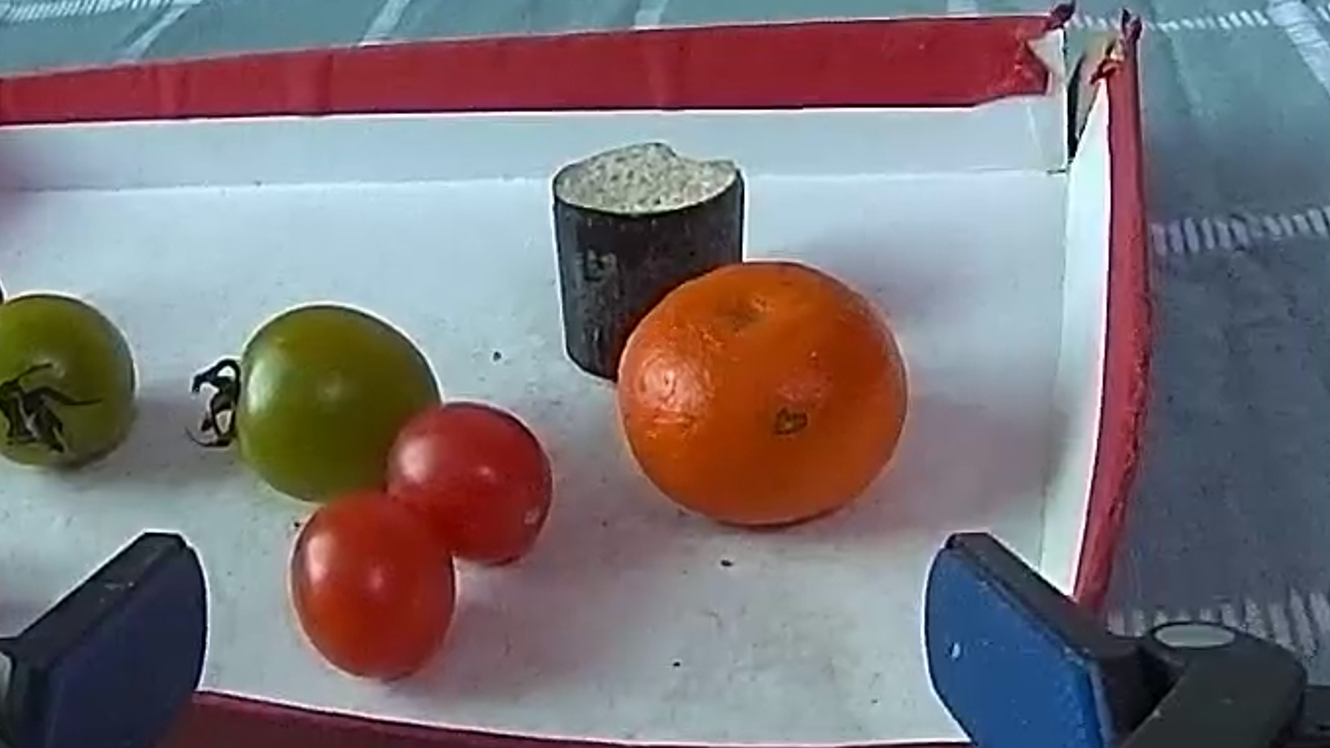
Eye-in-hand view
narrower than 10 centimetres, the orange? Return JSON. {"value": true}
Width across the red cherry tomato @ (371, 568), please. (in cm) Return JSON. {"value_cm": 2.4}
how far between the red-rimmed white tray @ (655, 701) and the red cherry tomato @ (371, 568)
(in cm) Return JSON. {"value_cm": 4.6}
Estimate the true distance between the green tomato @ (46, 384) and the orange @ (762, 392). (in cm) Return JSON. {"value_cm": 13.4}
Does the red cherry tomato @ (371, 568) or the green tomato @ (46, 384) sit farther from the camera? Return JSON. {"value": "green tomato"}
